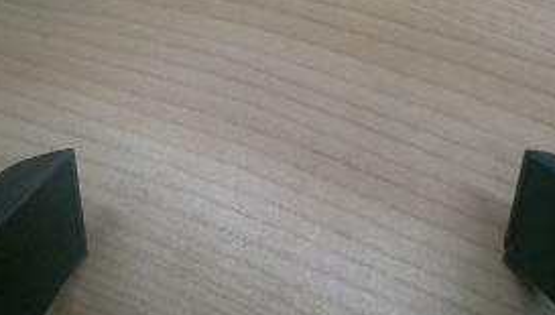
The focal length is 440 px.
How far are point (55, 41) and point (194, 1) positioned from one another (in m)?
0.040

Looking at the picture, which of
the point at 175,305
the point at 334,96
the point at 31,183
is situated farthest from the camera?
the point at 334,96

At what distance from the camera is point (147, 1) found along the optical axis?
125 millimetres

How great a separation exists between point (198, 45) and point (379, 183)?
0.060 meters

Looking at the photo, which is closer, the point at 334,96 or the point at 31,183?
the point at 31,183

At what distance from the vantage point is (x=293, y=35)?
122 mm

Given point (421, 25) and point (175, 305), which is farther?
point (421, 25)

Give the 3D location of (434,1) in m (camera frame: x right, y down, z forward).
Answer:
(0.046, -0.046, 0.129)

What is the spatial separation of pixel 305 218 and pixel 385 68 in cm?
4.7

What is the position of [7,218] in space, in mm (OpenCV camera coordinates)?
(-38, 9, 61)

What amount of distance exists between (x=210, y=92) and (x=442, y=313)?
73mm

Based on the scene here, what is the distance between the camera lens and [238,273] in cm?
9.5

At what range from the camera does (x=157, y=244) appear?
0.318ft

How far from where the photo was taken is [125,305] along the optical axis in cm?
9.1

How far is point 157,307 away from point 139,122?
44 mm

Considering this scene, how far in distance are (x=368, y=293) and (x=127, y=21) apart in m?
0.095

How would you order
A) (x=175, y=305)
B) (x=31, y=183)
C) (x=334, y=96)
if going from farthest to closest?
(x=334, y=96) > (x=175, y=305) > (x=31, y=183)

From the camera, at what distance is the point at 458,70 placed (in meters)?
0.119

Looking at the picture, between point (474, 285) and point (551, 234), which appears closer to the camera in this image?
point (551, 234)

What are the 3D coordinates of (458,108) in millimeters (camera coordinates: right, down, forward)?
(46, -13, 115)

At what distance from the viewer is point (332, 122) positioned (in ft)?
0.365

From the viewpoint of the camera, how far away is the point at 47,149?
105 millimetres

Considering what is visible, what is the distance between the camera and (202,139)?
0.353 feet
